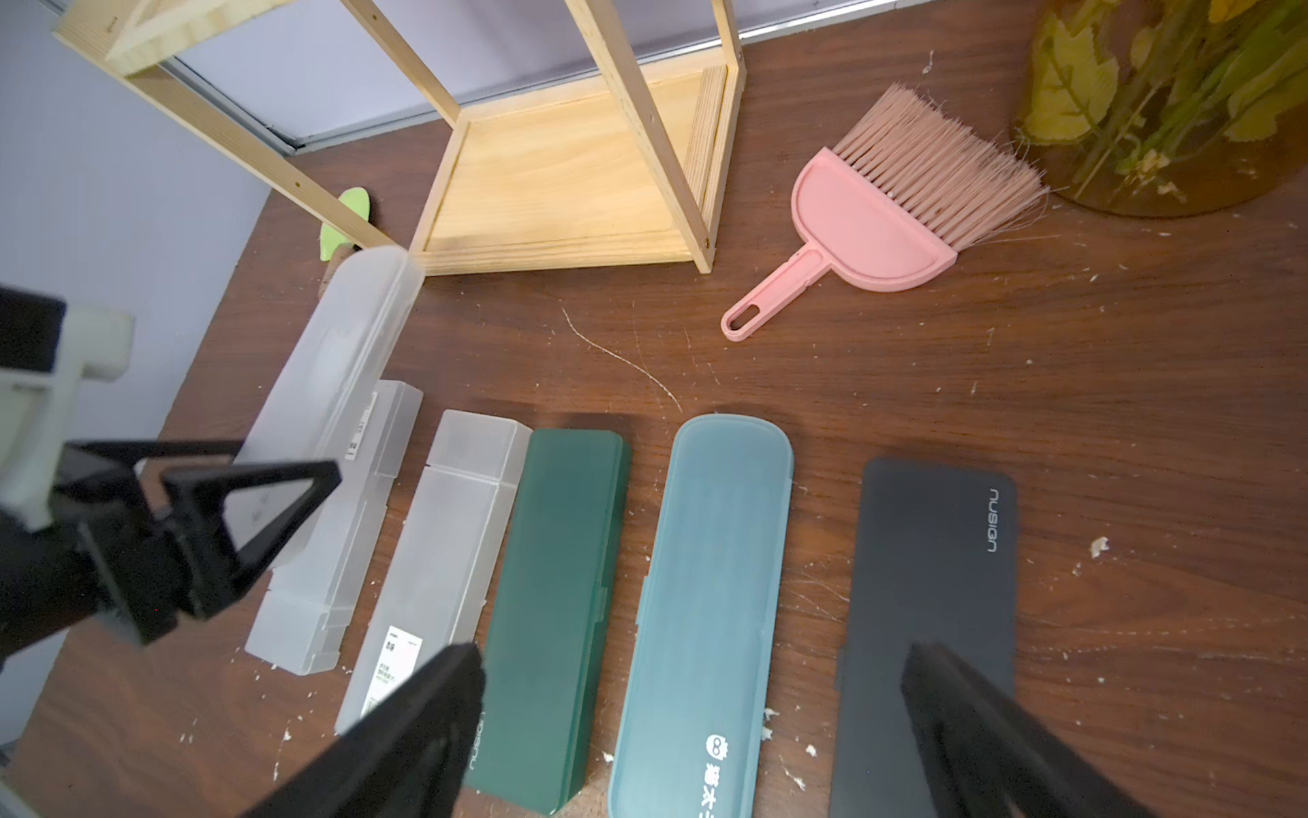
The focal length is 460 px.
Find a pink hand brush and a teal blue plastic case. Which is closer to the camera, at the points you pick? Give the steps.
Pink hand brush: at (915, 189), depth ~ 30.2 cm
Teal blue plastic case: at (706, 617), depth ~ 25.5 cm
Comparison: 25.5 < 30.2
Closer: teal blue plastic case
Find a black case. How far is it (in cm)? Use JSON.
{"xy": [933, 589], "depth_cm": 21.7}
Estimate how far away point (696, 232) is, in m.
0.31
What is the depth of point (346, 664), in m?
0.35
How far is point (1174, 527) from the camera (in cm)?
21.1
